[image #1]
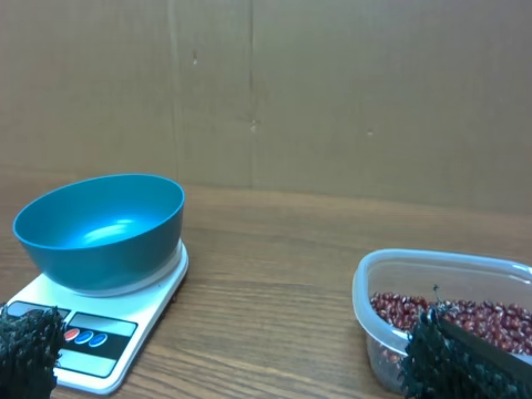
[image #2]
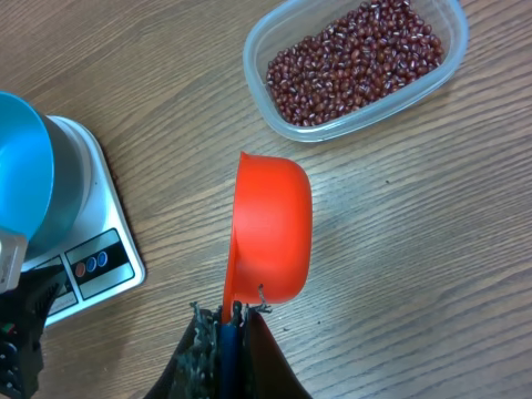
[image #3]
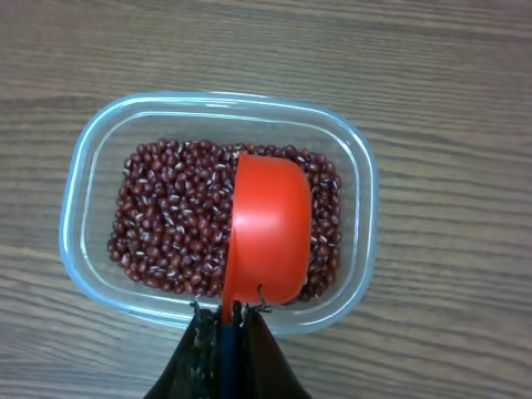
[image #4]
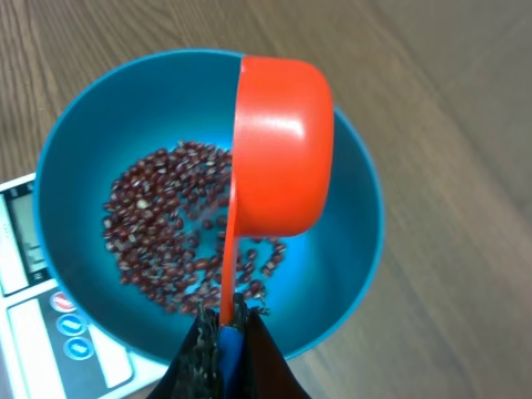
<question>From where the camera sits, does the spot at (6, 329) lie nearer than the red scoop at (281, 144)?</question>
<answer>no</answer>
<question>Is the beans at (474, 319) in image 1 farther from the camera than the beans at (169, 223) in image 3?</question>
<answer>yes</answer>
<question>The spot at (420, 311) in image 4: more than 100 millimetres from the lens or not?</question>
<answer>yes</answer>
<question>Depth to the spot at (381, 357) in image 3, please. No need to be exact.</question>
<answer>237 millimetres</answer>
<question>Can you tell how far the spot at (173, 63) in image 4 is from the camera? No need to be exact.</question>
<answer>200 millimetres</answer>
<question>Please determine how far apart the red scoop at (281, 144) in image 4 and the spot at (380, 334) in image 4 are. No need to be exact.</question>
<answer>219 millimetres</answer>
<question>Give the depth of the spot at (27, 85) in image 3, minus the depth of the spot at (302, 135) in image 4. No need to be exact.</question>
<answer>161 millimetres</answer>
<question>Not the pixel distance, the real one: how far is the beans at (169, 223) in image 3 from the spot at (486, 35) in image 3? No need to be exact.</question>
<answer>267 millimetres</answer>
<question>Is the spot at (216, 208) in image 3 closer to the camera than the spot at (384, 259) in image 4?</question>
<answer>yes</answer>
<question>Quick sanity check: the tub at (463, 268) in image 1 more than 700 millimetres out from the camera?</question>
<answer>no</answer>
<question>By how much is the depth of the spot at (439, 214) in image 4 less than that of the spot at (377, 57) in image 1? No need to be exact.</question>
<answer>196 millimetres</answer>
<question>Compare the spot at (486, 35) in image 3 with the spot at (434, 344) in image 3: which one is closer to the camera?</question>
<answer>the spot at (434, 344) in image 3</answer>
